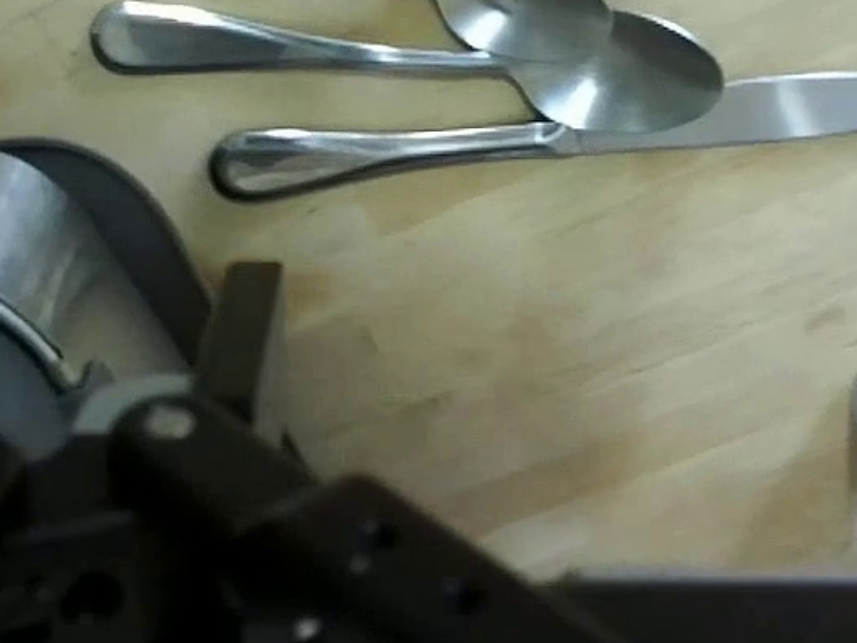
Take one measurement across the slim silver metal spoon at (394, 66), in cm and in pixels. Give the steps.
True size ≈ 20.0 cm
Endpoints: (100, 60), (722, 74)
Apparent size = √((722 - 100)² + (74 - 60)²) = 622 px
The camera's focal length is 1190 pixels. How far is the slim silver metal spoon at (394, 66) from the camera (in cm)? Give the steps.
Distance from the camera = focal length × true size / apparent size = 1190 × 20.0 / 622 = 38.3 cm
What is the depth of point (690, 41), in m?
0.381
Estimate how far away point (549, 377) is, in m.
0.440
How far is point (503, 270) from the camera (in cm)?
41.8
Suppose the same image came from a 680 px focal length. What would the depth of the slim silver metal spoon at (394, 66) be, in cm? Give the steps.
Distance from the camera = focal length × true size / apparent size = 680 × 20.0 / 622 = 21.9 cm
